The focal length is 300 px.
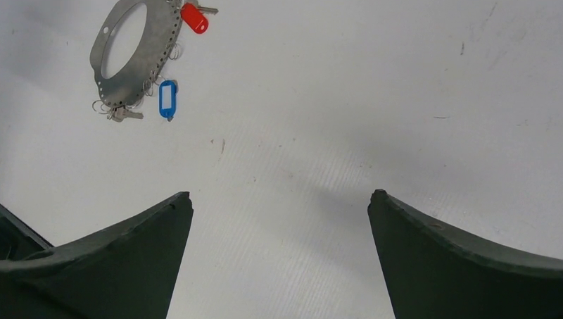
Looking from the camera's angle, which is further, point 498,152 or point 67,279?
point 498,152

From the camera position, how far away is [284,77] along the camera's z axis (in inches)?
13.49

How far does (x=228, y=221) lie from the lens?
0.347 m

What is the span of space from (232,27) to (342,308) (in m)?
0.338

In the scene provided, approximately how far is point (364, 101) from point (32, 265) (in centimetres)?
29.6

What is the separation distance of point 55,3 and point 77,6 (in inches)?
1.98

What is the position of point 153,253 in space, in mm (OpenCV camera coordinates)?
(-44, 32, 105)

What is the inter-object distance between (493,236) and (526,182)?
54 millimetres

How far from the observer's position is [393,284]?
0.119 m

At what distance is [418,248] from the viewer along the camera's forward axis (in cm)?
9.6

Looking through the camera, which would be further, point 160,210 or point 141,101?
point 141,101

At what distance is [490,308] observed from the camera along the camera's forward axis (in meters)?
0.063

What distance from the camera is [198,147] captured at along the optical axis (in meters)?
0.369

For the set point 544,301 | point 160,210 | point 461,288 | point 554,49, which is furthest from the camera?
point 554,49

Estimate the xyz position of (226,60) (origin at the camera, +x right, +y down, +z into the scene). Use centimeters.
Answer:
(-6.6, -11.9, 36.9)

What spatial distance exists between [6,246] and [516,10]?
2.323 feet

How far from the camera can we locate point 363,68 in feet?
1.034

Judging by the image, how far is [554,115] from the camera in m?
0.258

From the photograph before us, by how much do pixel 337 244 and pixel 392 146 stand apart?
0.111 metres

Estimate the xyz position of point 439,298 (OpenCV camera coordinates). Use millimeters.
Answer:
(44, 38, 83)

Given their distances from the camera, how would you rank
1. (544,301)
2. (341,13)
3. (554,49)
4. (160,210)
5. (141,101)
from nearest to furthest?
(544,301) → (160,210) → (554,49) → (341,13) → (141,101)

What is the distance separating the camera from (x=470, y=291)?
0.228ft

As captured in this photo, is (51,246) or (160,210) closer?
(160,210)
